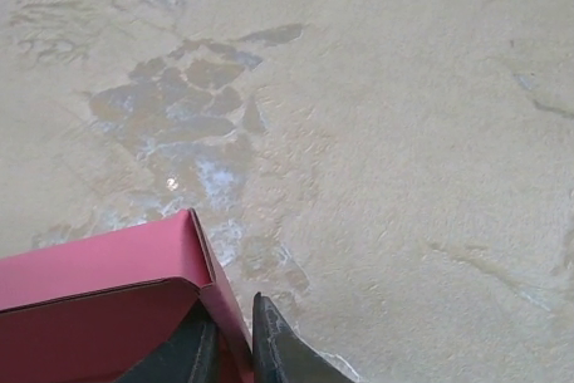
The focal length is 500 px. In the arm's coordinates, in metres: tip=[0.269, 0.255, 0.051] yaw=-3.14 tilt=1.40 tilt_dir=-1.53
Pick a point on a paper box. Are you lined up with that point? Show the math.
Paper box: pixel (81, 279)
Going straight down, the gripper lands at: (236, 308)
Gap right in the picture ≈ -0.026 m
Gap up in the picture ≈ -0.009 m, after correcting for the viewing angle (in raw pixels, the point is above the landing spot)
Picture right, in the arm's axes = (cos(yaw), sin(yaw)) = (cos(-3.14), sin(-3.14)) = (-1.000, -0.002)
Picture up, in the arm's axes = (-sin(yaw), cos(yaw)) = (0.002, -1.000)
Move = gap right × picture right + gap up × picture up = -0.026 × (-1.000, -0.002) + (-0.009) × (0.002, -1.000) = (0.026, 0.009) m
Target = tip + move = (0.269, 0.255) + (0.026, 0.009) = (0.295, 0.264) m
Length of the move = √(0.026² + 0.009²) = 0.028 m
Lined up (within 0.02 m)? 0.028 ≥ 0.02, so no
